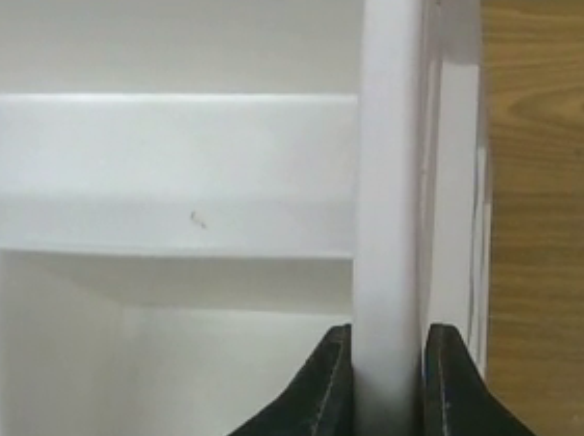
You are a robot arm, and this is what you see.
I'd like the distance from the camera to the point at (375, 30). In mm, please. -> 112 mm from the camera.
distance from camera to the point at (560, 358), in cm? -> Maybe 34.5 cm.
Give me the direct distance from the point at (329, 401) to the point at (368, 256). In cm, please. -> Somewhere around 2.1 cm.
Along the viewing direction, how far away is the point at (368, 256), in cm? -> The point at (368, 256) sits about 11.3 cm away.
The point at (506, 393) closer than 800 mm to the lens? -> yes
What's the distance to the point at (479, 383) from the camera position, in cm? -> It's about 11.0 cm away.
